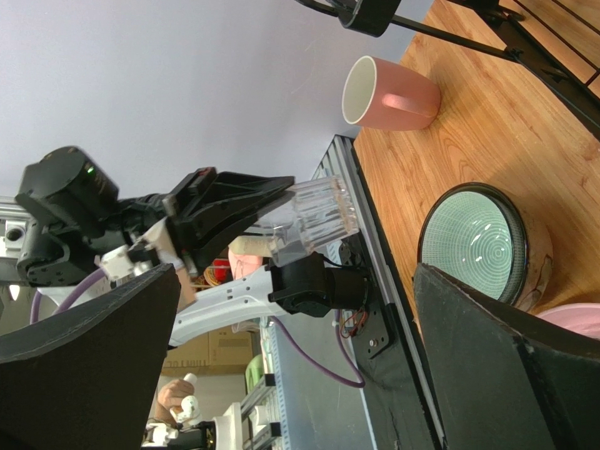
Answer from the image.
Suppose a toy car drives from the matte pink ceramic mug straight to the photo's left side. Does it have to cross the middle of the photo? yes
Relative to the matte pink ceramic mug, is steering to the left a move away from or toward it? away from
